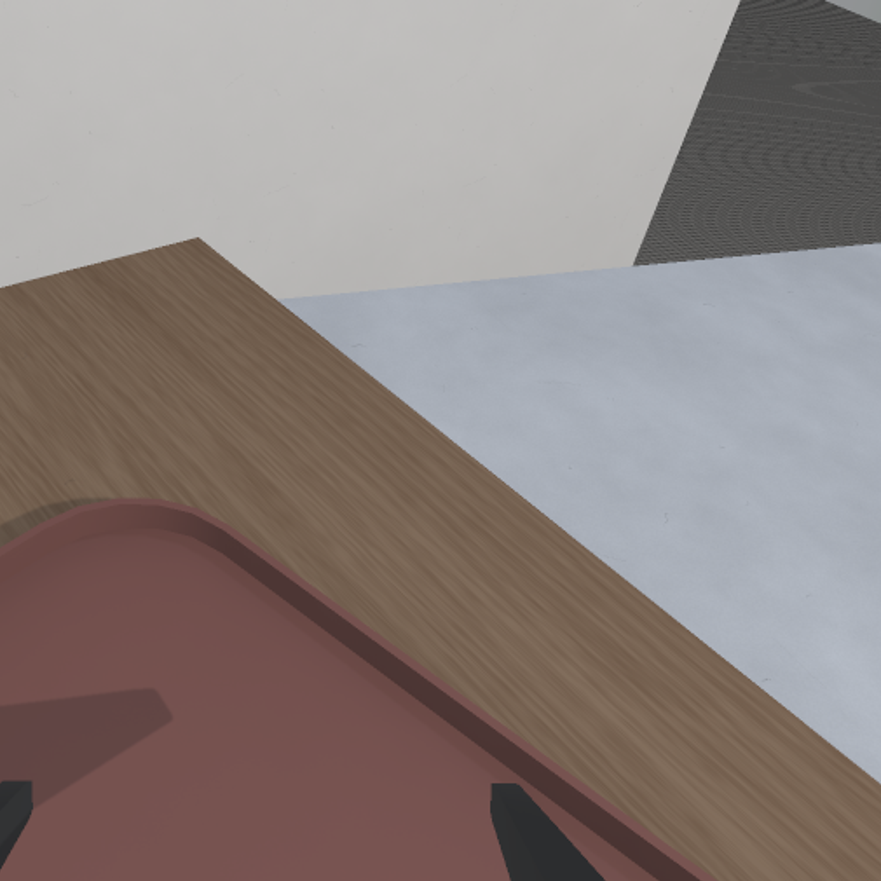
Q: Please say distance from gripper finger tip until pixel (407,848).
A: Roughly 7 cm.
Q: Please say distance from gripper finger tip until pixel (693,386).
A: Roughly 28 cm.
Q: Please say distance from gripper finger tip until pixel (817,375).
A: Roughly 34 cm.
